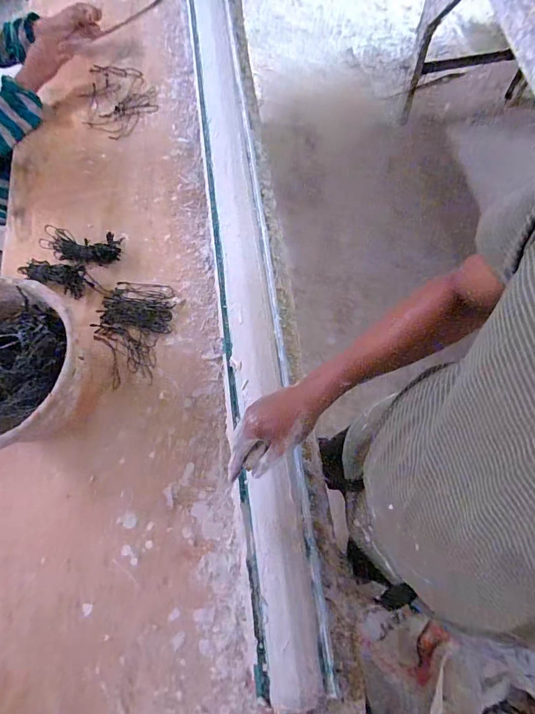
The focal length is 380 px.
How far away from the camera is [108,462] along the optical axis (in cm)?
68.7

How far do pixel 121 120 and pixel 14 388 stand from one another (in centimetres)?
74.2

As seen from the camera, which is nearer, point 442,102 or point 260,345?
point 260,345

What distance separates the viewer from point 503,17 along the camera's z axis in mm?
1127

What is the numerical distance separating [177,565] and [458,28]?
284.7 cm

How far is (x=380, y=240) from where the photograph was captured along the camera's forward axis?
1795mm

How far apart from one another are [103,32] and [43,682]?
1.434 meters

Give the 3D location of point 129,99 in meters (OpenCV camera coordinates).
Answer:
(-0.348, -0.647, 0.965)

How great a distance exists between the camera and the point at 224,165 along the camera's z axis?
0.833 meters

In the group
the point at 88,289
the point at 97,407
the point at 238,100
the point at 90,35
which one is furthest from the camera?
the point at 90,35

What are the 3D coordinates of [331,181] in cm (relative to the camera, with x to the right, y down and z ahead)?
(31.8, -86.6, 189.6)

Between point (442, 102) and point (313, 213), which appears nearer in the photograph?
point (313, 213)

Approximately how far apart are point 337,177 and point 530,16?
0.955 m

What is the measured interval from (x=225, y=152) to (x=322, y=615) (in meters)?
0.896

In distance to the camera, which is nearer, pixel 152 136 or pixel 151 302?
pixel 151 302

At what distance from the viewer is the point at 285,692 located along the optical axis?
20.04 inches

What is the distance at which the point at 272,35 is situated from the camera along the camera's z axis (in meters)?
2.199

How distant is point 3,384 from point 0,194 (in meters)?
0.833

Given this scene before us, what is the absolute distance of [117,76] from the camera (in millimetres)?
1014

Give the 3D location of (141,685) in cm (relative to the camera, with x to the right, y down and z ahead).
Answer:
(-19.1, 49.6, 57.9)

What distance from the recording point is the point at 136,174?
0.900m

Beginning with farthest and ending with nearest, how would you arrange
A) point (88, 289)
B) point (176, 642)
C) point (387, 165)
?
point (387, 165), point (88, 289), point (176, 642)

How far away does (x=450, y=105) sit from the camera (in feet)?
6.624
